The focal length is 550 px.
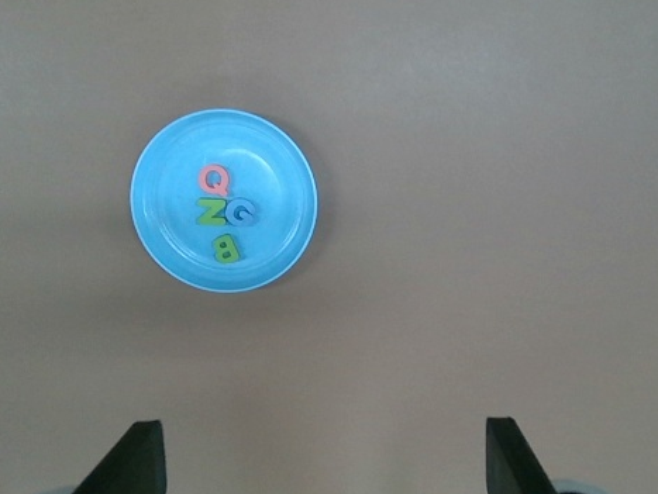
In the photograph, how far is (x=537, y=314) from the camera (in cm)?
63.0

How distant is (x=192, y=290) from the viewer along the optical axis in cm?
63.3

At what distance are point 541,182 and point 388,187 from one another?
6.81 inches

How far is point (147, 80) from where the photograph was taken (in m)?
0.58

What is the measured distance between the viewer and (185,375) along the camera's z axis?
2.154 ft

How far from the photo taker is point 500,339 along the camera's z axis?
0.64m

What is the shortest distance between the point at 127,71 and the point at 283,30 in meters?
0.17

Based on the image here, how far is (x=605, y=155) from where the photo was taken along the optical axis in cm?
58.8

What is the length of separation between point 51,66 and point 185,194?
0.631 ft

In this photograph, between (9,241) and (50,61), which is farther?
(9,241)

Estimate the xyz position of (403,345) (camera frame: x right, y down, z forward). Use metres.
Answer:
(0.089, 0.116, 0.642)

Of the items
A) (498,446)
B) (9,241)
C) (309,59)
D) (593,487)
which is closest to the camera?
(498,446)

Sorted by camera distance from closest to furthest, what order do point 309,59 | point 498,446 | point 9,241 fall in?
point 498,446
point 309,59
point 9,241

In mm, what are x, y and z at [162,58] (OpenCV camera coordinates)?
(-175, -200, 580)

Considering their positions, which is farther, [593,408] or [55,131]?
[593,408]

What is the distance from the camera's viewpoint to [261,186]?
602 mm

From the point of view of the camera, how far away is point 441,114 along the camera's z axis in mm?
584

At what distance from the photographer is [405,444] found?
67.0 cm

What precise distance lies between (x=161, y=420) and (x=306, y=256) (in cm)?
26.7

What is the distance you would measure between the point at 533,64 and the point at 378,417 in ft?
1.46

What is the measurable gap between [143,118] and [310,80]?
18.5cm

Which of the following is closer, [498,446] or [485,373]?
[498,446]

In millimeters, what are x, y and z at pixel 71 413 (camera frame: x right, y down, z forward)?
(-306, 198, 671)
